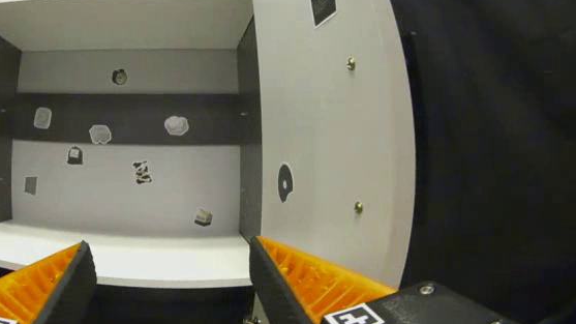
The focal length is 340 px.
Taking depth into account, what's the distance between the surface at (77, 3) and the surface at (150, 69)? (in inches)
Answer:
About 10.0 in apart.
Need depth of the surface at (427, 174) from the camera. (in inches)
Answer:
I'd estimate 38.4 in.
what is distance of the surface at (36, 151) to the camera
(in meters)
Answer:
Roughly 0.547 m from the viewpoint.
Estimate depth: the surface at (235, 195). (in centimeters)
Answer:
I'd estimate 68.5 cm.
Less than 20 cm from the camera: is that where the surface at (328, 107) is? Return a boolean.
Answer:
false
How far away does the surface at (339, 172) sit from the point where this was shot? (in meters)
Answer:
That's 0.237 m.
